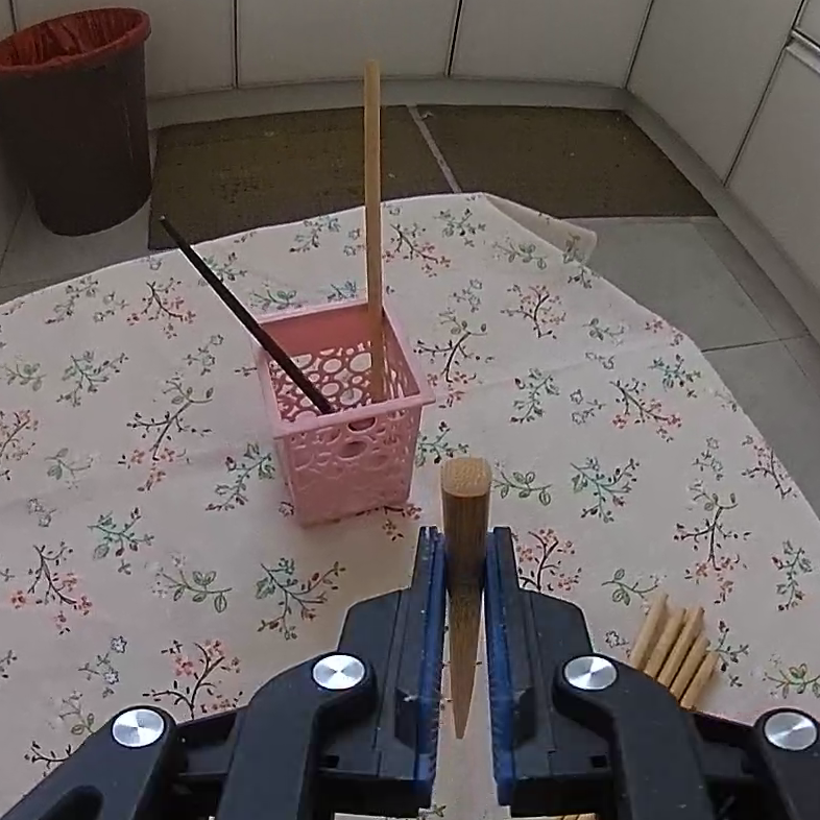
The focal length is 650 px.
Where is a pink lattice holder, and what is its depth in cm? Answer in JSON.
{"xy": [344, 464], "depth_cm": 31.9}
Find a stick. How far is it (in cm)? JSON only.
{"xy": [466, 479], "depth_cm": 10.3}
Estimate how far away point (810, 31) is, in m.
0.770
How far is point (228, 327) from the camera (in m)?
0.430
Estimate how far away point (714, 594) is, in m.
0.365
